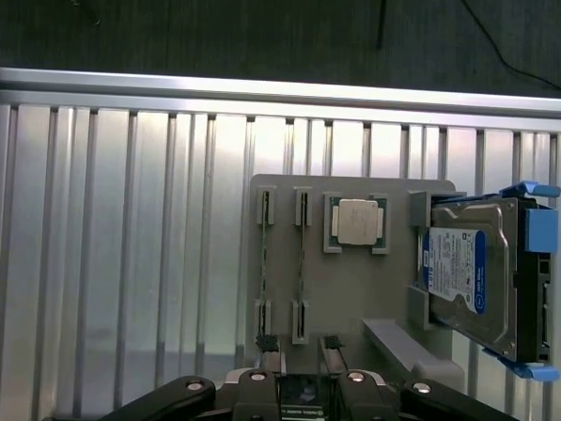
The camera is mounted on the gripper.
**Question:** the depth at pixel (358,93)?
A. 1.3 ft
B. 2.3 ft
**Answer:** A. 1.3 ft

**Question:** between pixel (353,330) and pixel (453,81) which is further from camera
A. pixel (353,330)
B. pixel (453,81)
**Answer:** B. pixel (453,81)

**Question:** From the camera, how far is pixel (124,1)?
A. 4.0 ft
B. 7.7 ft
C. 1.1 ft
D. 2.0 ft
**Answer:** A. 4.0 ft

**Question:** Say the depth of pixel (267,362).
A. 0.4 ft
B. 0.2 ft
**Answer:** A. 0.4 ft

**Question:** i need the depth for pixel (554,10)
A. 2.2 ft
B. 4.2 ft
C. 0.6 ft
D. 1.2 ft
**Answer:** B. 4.2 ft

